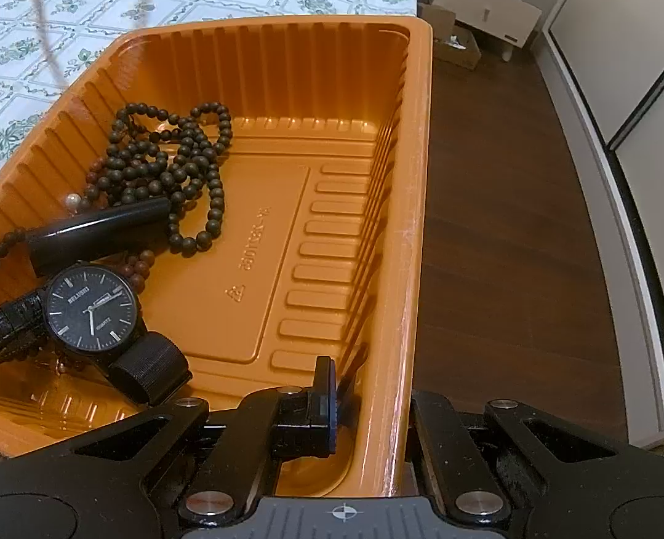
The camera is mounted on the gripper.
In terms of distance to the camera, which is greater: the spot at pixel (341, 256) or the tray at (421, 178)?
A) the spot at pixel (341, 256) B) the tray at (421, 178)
A
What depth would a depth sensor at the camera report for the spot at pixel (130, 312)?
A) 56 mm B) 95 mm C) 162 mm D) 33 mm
C
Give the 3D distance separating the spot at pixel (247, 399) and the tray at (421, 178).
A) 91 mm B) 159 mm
A
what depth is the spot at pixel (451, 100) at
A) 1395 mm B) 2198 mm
A
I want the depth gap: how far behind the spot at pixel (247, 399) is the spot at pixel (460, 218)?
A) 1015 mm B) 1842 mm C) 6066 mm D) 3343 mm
A
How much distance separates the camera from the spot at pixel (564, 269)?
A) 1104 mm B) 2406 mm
A
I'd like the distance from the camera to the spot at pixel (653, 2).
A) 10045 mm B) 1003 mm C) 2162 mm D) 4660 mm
B
